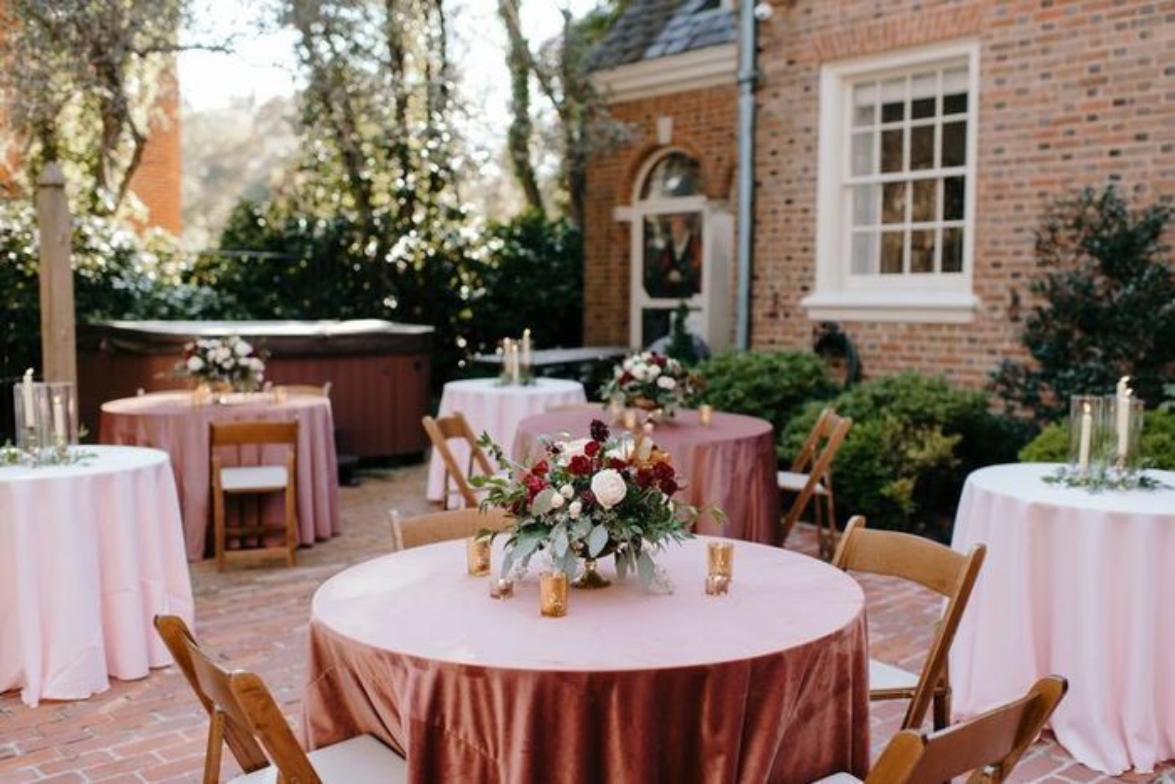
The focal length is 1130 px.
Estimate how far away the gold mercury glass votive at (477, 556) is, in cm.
334.4
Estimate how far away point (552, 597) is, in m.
2.904
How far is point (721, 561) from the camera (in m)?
3.170
